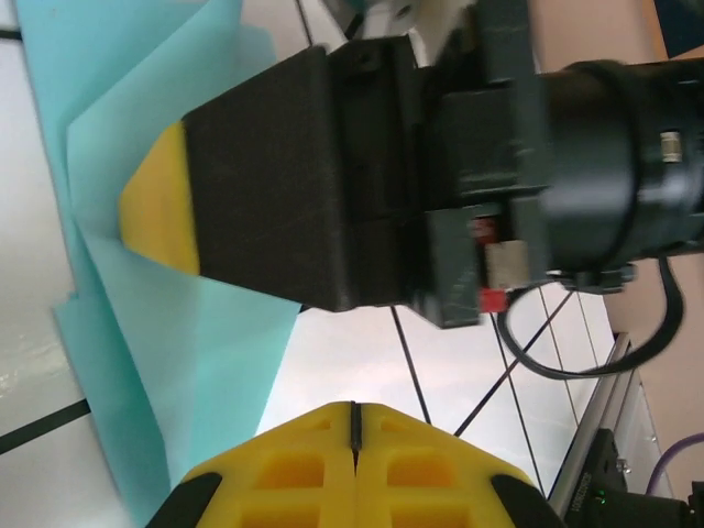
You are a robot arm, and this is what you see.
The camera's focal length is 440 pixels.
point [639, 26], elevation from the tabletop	96 millimeters
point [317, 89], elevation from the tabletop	72 millimeters
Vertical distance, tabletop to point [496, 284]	96 millimeters
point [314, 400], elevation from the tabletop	0 millimeters
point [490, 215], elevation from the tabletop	97 millimeters
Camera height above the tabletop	133 millimeters
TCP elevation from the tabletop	65 millimeters
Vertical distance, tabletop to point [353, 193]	69 millimeters
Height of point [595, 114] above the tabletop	114 millimeters
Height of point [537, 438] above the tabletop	0 millimeters
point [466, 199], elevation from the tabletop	96 millimeters
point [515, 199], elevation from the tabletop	103 millimeters
